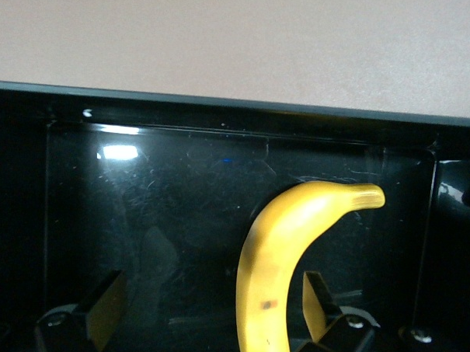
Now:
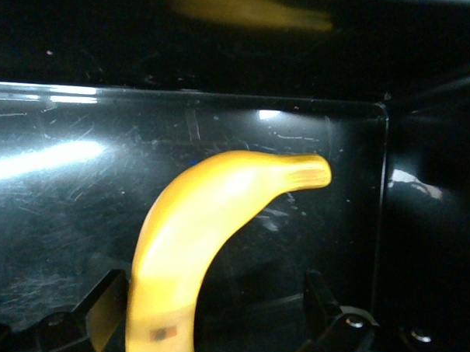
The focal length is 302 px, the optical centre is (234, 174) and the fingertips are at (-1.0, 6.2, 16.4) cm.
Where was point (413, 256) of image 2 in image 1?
[451, 263]
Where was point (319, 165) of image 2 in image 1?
[377, 193]
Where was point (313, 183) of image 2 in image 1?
[372, 205]
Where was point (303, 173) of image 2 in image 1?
[364, 198]
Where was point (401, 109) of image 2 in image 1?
[449, 158]
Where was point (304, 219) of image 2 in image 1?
[367, 232]
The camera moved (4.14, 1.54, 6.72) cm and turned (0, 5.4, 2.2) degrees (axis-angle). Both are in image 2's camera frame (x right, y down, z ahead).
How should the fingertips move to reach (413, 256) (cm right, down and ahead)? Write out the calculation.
Match in image 1: (451, 263)
Lens distortion: small
Corrected for the turn = (451, 263) rotated by (0, -5.4, -2.2) degrees = (413, 250)
Shift in y = 250 - 256 = -6 px, too small to triangulate
Estimated depth ~ 15.6 cm
Right of the camera ~ 9.4 cm
Down from the camera ~ 4.3 cm
From the fingertips = (right, down, depth) - fingertips = (9.4, 4.3, 15.6) - (-1.0, 6.2, 16.4) = (10.4, -1.9, -0.8) cm
Would the fingertips close on that exact spot? no
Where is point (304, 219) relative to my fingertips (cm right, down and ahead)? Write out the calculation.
Match in image 1: (367, 232)
Lens distortion: small
Corrected for the turn = (367, 232) rotated by (0, -5.4, -2.2) degrees = (336, 225)
Shift in x = 336 - 304 = 32 px
Pixels from centre = 336 - 234 = 102 px
Depth = (focal length * move right - pixels from centre * move ahead) / shift = (302 * 4.14 - 102 * 6.72) / 32 = (1250.28 - 685.44) / 32 = 564.84 / 32 = 17.7 cm
Right of the camera = (x - centre x) * depth / focal length = (304 - 234) * 17.7 / 302 = 4.1 cm
Down from the camera = (y - centre y) * depth / focal length = (219 - 174) * 17.7 / 302 = 2.6 cm
From the fingertips = (right, down, depth) - fingertips = (4.1, 2.6, 17.7) - (-1.0, 6.2, 16.4) = (5.1, -3.6, 1.3) cm
Would the fingertips close on that exact spot? no
